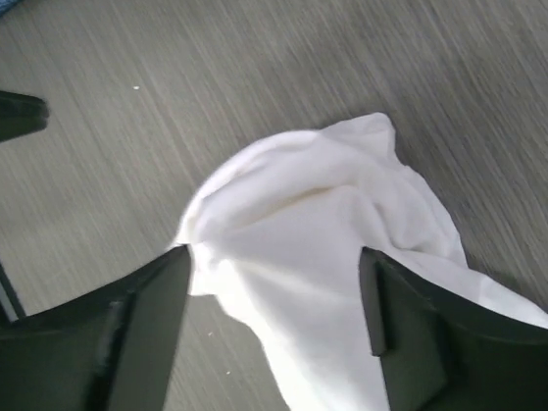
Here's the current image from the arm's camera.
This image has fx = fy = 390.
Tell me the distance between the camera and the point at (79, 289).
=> 13.6 inches
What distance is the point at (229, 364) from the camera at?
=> 12.0 inches
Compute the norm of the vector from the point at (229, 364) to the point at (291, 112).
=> 7.9 inches
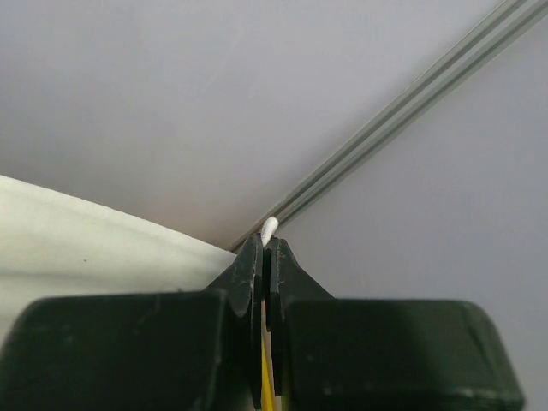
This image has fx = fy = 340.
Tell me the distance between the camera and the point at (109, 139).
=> 17.1 inches
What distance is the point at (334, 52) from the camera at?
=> 15.4 inches
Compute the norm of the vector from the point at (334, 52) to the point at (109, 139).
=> 11.9 inches
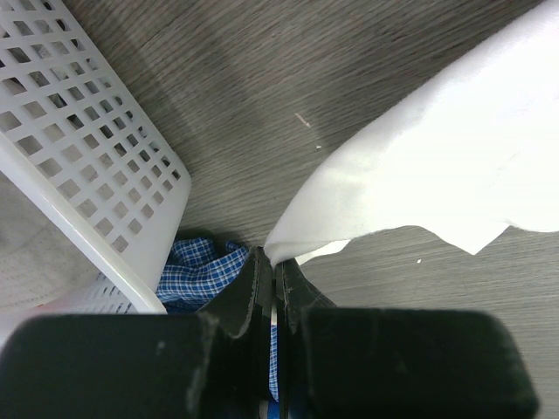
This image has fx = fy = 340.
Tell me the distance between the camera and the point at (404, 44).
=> 6.0 inches
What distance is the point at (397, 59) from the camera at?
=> 6.1 inches
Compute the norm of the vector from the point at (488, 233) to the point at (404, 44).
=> 4.3 inches
